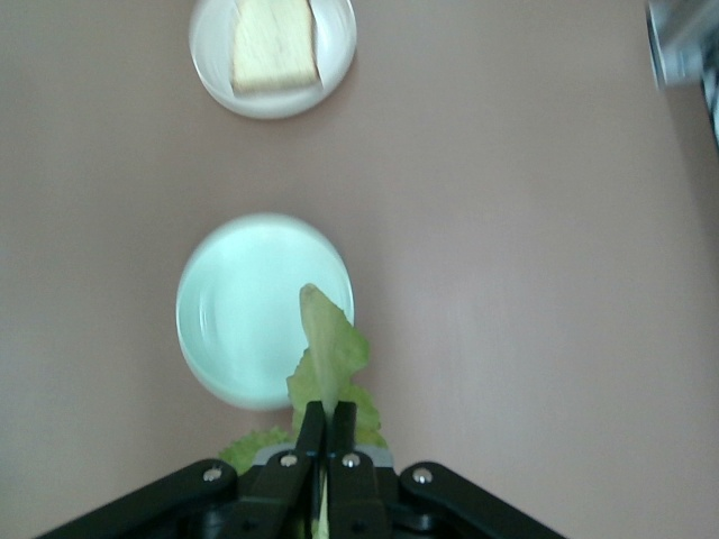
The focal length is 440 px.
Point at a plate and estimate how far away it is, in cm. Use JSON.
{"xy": [243, 341], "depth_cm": 48.6}
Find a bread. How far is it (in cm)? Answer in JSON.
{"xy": [273, 51], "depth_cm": 51.6}
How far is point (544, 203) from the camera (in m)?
0.473
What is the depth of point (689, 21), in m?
0.412
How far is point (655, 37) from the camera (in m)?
0.467
